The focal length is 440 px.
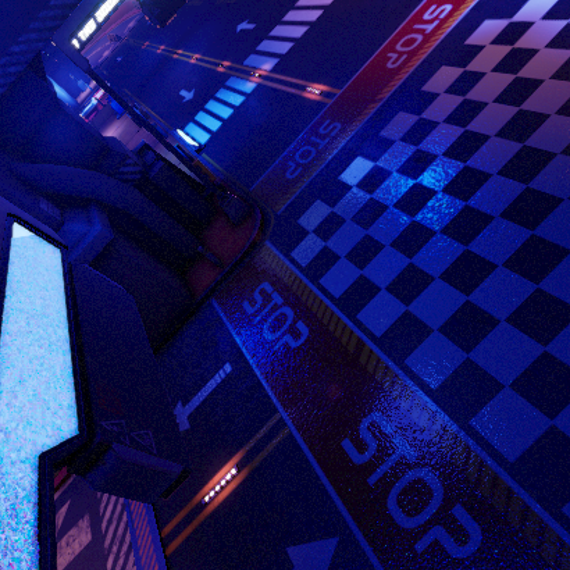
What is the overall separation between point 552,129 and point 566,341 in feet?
17.1

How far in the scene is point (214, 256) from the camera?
14.7 meters

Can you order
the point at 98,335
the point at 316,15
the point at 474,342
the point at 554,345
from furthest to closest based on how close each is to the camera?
1. the point at 316,15
2. the point at 474,342
3. the point at 554,345
4. the point at 98,335

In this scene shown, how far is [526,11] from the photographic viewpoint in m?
12.7

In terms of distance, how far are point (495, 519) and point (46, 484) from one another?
6.92 meters

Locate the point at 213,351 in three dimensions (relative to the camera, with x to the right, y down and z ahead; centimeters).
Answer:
(-212, 199, 1318)

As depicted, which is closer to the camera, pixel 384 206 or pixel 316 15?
pixel 384 206

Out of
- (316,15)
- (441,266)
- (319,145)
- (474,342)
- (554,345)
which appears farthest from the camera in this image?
(316,15)

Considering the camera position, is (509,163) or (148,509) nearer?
(509,163)

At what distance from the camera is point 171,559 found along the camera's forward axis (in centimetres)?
1002

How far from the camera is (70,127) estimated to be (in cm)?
1470

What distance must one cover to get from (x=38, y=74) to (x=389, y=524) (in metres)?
15.5

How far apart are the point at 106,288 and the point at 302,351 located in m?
7.05

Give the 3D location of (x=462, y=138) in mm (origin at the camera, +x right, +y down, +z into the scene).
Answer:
(4579, -3756, 11579)

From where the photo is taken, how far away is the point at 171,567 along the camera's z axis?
989 cm

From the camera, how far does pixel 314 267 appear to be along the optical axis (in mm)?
12396

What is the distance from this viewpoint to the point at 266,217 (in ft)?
50.2

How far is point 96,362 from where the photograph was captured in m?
3.21

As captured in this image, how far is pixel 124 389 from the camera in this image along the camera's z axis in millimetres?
3185

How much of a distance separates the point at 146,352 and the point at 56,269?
1.16m

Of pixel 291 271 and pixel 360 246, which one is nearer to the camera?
pixel 360 246

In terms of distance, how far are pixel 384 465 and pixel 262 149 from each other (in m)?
13.6

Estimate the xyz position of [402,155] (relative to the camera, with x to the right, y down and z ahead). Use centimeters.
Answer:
(333, -364, 1268)
